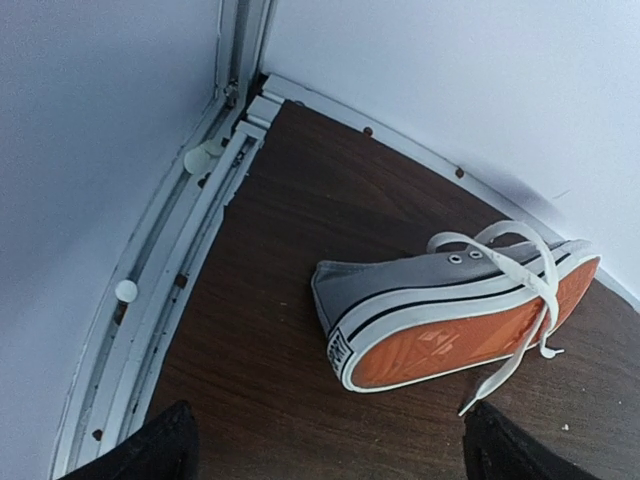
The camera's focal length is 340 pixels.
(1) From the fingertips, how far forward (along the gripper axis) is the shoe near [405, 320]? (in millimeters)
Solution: 63 mm
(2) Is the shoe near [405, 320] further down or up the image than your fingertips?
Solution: up
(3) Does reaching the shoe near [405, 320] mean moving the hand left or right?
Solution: right
